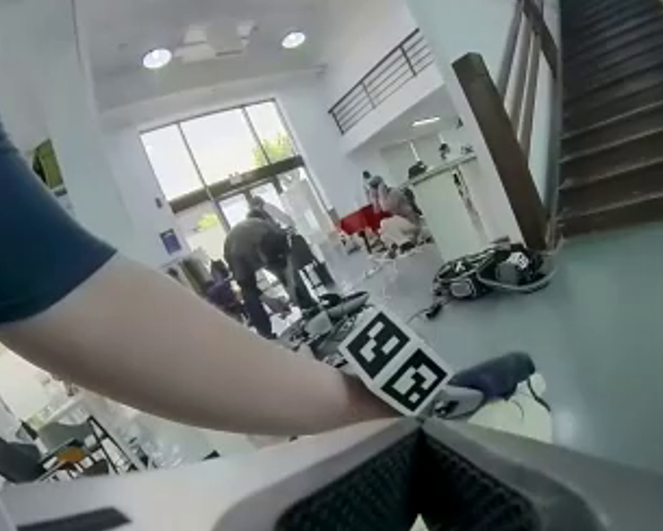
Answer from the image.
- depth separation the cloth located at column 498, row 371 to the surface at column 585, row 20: 6.7 ft
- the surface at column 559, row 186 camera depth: 6.1 ft
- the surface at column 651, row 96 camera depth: 4.7 ft
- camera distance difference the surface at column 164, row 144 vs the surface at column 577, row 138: 16.6 ft
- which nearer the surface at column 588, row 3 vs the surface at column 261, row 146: the surface at column 588, row 3
